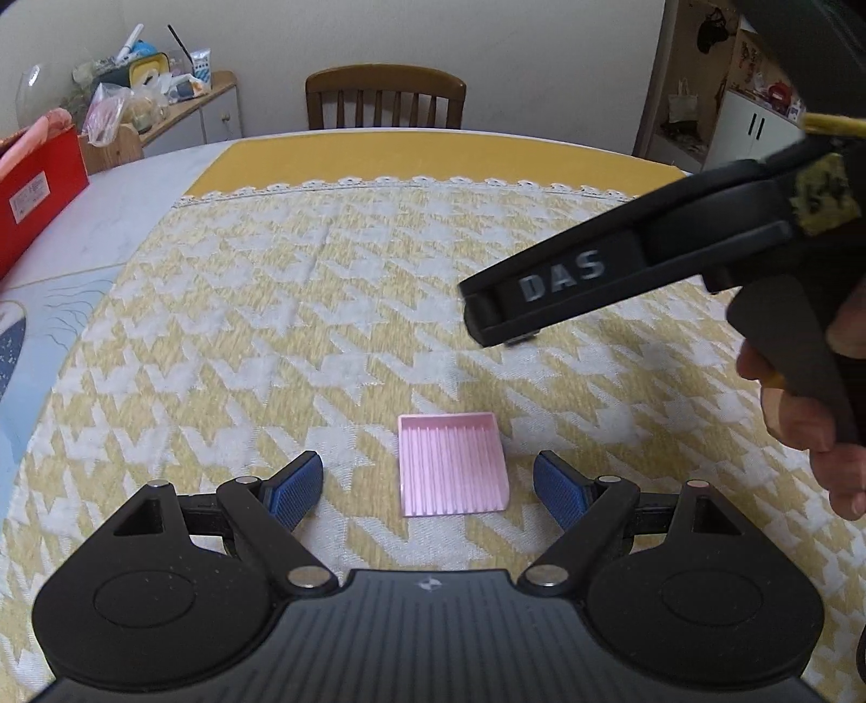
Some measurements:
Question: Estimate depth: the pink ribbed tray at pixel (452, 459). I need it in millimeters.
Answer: 164 mm.

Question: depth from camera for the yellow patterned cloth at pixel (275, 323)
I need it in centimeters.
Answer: 22 cm.

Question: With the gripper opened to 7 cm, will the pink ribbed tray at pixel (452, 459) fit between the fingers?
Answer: Yes.

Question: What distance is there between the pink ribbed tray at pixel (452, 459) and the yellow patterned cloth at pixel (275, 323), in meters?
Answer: 0.13 m.

